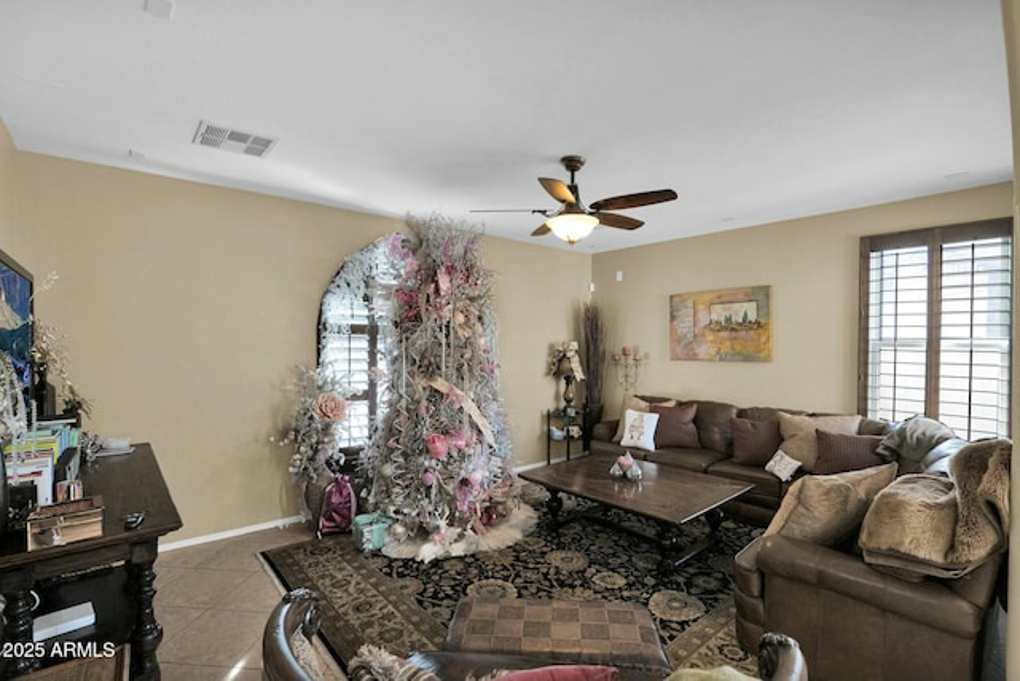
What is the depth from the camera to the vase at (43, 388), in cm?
261.9
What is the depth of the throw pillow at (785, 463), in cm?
391.2
